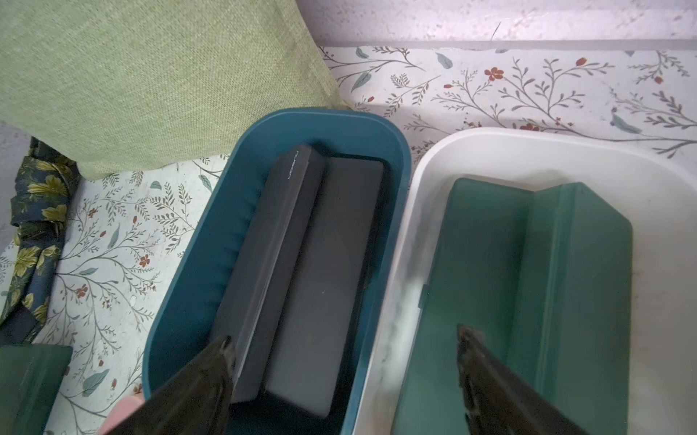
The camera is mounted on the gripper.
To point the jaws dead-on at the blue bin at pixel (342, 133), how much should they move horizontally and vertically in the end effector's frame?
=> Left by 0.5 cm, up by 4.8 cm
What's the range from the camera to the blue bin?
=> 22.8 cm
